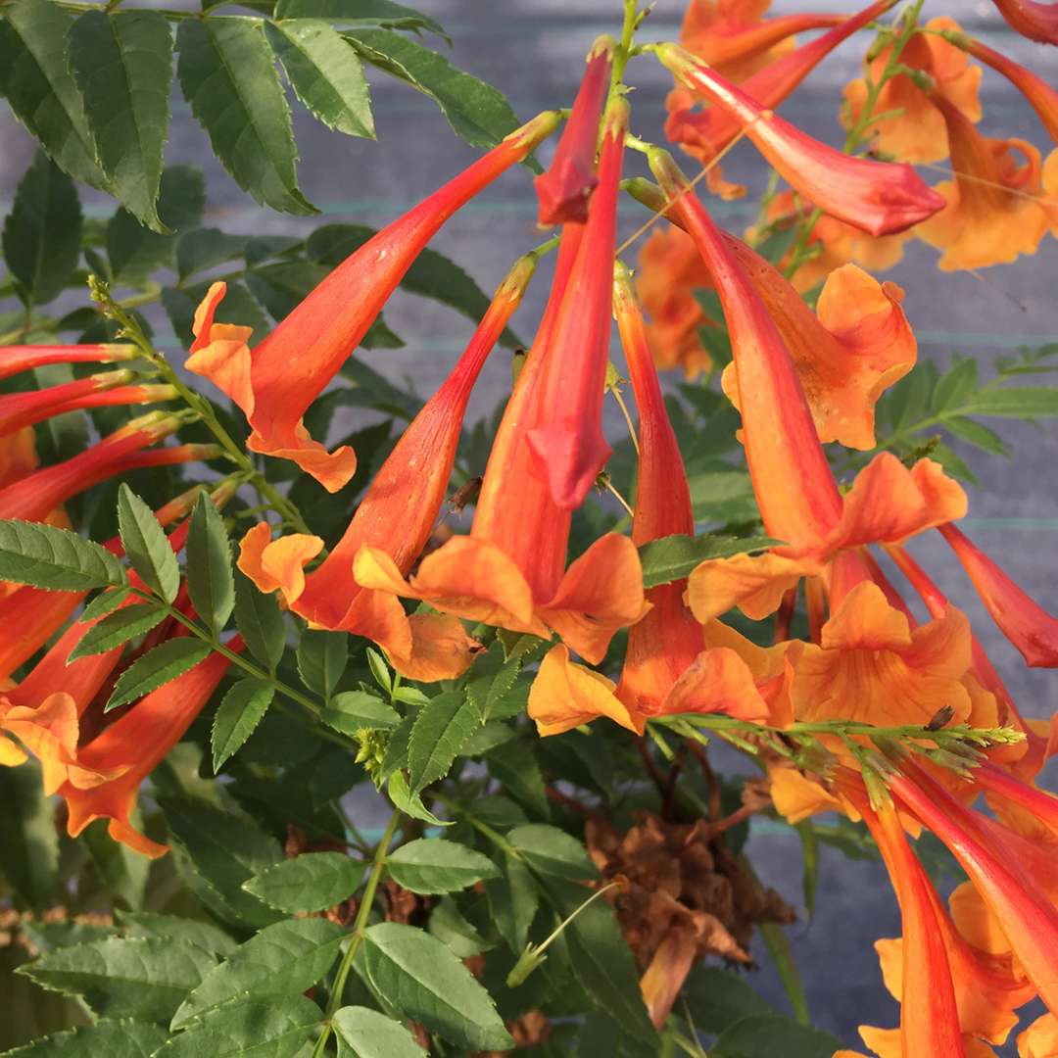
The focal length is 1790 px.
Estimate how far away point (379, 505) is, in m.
0.220
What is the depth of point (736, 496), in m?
0.274
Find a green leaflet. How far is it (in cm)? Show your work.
Position in the image: (126, 100)
Opposite edges: (116, 13), (147, 226)
Size in the image = √((147 - 116)² + (226 - 13)²) = 215 px
Actual size ≈ 2.7 cm
Distance from the camera = focal length × actual size / size in the image = 1790 × 2.7 / 215 = 22.5 cm
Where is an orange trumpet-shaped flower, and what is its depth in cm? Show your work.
Position in the image: (525, 534)
Opposite edges: (521, 630), (566, 226)
Size in the image = √((566 - 521)² + (630 - 226)²) = 406 px
Actual size ≈ 4.5 cm
Distance from the camera = focal length × actual size / size in the image = 1790 × 4.5 / 406 = 19.8 cm
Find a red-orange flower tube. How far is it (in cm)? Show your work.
Position in the image: (655, 519)
Opposite edges: (623, 268), (658, 706)
Size in the image = √((658 - 623)² + (706 - 268)²) = 439 px
Actual size ≈ 5.4 cm
Distance from the camera = focal length × actual size / size in the image = 1790 × 5.4 / 439 = 22.0 cm
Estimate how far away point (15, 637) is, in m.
0.239
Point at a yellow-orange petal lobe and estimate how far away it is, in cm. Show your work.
Position in the image: (882, 665)
Opposite edges: (794, 674), (970, 657)
Size in the image = √((970 - 794)² + (674 - 657)²) = 177 px
Actual size ≈ 2.2 cm
Distance from the camera = focal length × actual size / size in the image = 1790 × 2.2 / 177 = 22.2 cm
